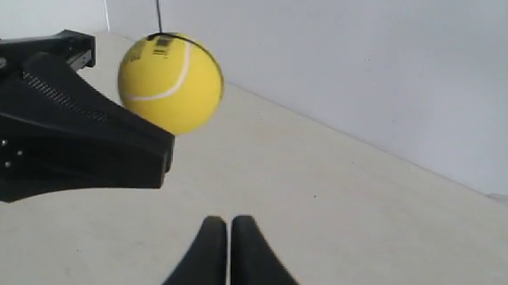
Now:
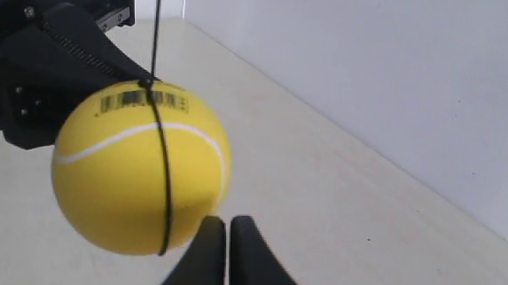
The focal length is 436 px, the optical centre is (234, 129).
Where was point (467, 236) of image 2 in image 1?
[399, 177]
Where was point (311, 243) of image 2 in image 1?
[266, 213]
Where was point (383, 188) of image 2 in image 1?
[322, 151]
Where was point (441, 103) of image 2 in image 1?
[355, 67]
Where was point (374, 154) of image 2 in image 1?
[310, 123]
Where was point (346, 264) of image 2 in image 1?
[299, 224]
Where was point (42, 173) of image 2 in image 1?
out of view
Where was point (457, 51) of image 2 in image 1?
[359, 18]
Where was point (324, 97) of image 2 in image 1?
[257, 81]
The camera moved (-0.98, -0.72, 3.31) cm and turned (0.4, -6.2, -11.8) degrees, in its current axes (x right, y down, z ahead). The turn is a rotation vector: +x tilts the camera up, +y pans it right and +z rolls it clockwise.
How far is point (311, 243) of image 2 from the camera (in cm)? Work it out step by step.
In image 1: (266, 213)
Lens distortion: small
With the camera's turn undone = (266, 213) rotated by (-0.4, 6.2, 11.8) degrees = (295, 227)
Shift in x = 295 - 311 = -16 px
Pixels from centre = 295 - 234 = 61 px
Depth = (focal length · move right - pixels from centre · move ahead) / shift = (436 · (-0.98) - 61 · 3.31) / (-16) = (-427.28 - 201.91) / (-16) = -629.19 / (-16) = 39.3 cm
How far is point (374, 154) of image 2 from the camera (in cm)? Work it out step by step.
In image 1: (310, 123)
Lens distortion: small
With the camera's turn undone = (310, 123) rotated by (-0.4, 6.2, 11.8) degrees = (359, 147)
Shift in x = 359 - 374 = -15 px
Pixels from centre = 359 - 234 = 125 px
Depth = (focal length · move right - pixels from centre · move ahead) / shift = (436 · (-0.98) - 125 · 3.31) / (-15) = (-427.28 - 413.75) / (-15) = -841.03 / (-15) = 56.1 cm
